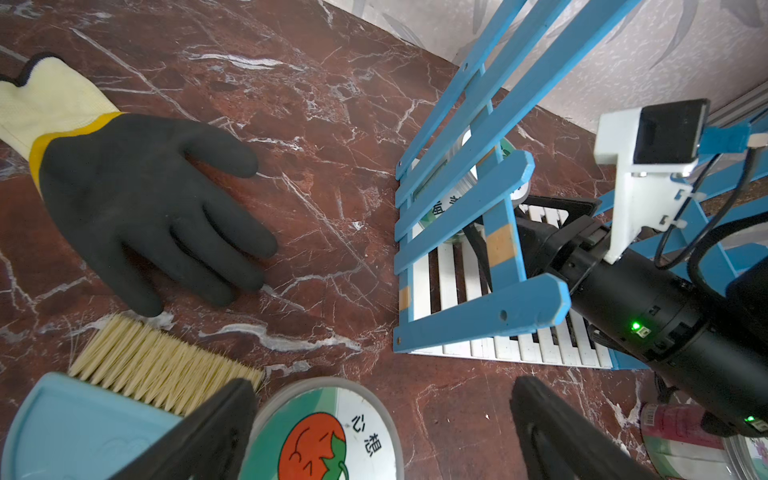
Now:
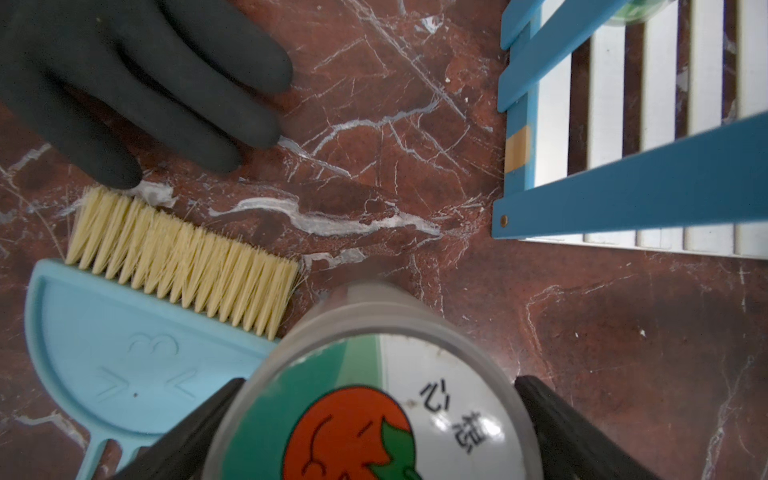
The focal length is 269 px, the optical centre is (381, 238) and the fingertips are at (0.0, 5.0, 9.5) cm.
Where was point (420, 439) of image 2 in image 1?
[349, 446]
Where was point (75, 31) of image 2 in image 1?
[149, 221]
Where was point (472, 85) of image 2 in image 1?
[379, 259]
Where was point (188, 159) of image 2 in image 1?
[195, 295]
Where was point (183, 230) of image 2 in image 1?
[180, 347]
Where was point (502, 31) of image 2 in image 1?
[395, 232]
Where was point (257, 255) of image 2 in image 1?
[234, 366]
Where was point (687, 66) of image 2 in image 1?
[485, 263]
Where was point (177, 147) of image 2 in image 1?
[195, 288]
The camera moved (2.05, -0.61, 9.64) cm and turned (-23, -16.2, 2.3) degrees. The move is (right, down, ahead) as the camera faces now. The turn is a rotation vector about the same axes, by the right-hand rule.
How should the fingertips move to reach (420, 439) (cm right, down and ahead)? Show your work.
Same point in image 1: (349, 446)
Lens distortion: small, but non-square pixels can throw off triangulation
Estimated depth: about 6.3 cm
Right of the camera: about 0.9 cm
Down from the camera: about 4.4 cm
From the fingertips = (right, down, depth) - fingertips = (0.9, 4.4, 6.3) - (0.0, 5.0, 9.5) = (0.9, -0.6, -3.2) cm
Would the fingertips close on that exact spot? no
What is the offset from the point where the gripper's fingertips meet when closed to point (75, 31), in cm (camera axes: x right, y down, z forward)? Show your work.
Same point in image 1: (149, 221)
Lens distortion: small
Without the rotation = (149, 221) rotated by (23, 16.2, -2.3) degrees = (241, 124)
Parallax in x = 241 - 75 = 166 px
Pixels from centre = 241 - 381 = -140 px
Depth = (focal length * move right - pixels from centre * move ahead) / parallax = (269 * 2.05 - (-140) * 9.64) / 166 = (551.45 - (-1349.6)) / 166 = 1901.05 / 166 = 11.5 cm
Right of the camera: about -13.1 cm
Down from the camera: about -8.3 cm
From the fingertips = (right, down, depth) - fingertips = (-13.1, -8.3, 11.5) - (0.0, 5.0, 9.5) = (-13.1, -13.3, 2.0) cm
Would the fingertips close on that exact spot? no
